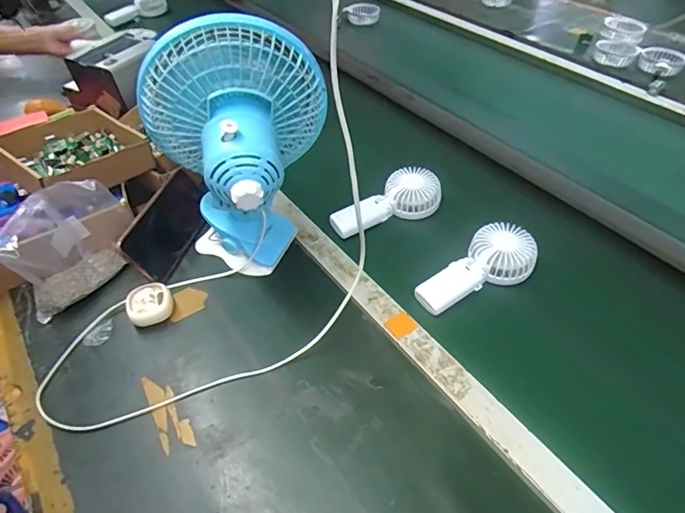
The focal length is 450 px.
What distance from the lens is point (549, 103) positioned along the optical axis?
3.505 ft

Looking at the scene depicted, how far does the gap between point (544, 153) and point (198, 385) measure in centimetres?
97.1

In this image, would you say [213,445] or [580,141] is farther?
[580,141]

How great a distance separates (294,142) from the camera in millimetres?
573

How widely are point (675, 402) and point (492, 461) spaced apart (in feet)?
1.421

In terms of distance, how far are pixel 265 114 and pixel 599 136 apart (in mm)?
846

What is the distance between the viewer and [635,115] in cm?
95.4

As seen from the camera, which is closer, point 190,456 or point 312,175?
point 190,456

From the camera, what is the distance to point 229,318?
1.898 feet

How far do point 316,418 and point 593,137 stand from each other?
3.035ft

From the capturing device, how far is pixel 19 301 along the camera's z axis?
60.2 centimetres

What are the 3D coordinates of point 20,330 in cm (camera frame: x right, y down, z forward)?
(-40.5, 9.3, 56.5)

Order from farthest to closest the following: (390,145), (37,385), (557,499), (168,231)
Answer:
(390,145) > (168,231) > (37,385) > (557,499)

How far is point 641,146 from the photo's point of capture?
3.188 ft

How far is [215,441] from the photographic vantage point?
475 millimetres

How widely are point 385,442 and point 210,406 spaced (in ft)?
0.644

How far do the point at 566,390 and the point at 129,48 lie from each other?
925mm

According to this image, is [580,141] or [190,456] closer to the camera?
[190,456]

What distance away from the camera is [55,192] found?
1.784 feet

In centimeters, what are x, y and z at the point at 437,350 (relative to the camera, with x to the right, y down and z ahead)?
(11.3, 11.2, 53.5)

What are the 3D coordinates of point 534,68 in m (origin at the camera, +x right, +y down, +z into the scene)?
(0.457, -0.448, 1.073)

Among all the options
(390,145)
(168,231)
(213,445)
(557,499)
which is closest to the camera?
(557,499)

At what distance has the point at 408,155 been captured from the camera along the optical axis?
3.355 ft
